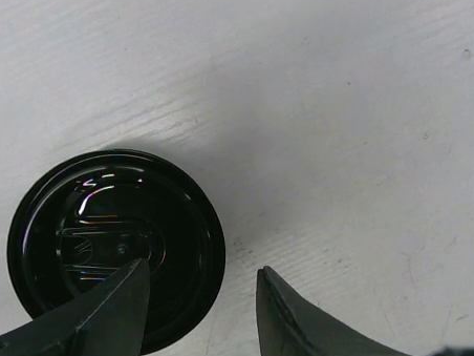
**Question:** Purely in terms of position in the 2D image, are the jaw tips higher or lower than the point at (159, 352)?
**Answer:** higher

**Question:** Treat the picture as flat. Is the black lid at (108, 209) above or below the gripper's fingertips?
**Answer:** above

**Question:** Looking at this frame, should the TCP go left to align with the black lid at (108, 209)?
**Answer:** yep

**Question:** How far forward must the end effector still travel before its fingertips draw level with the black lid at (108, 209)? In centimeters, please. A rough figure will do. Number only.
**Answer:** 2

